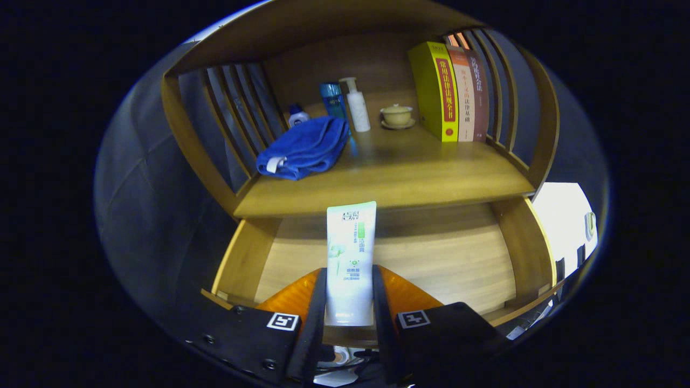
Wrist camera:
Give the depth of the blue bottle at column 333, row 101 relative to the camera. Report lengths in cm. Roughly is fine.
about 39 centimeters

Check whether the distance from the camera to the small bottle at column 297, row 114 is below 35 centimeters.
no

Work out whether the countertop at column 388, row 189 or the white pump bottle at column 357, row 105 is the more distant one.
the white pump bottle

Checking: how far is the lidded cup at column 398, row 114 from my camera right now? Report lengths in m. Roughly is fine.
about 0.39 meters

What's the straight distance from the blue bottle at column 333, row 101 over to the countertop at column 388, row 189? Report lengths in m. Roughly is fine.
about 0.32 meters

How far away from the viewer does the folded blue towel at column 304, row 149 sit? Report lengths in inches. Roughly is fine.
about 12 inches

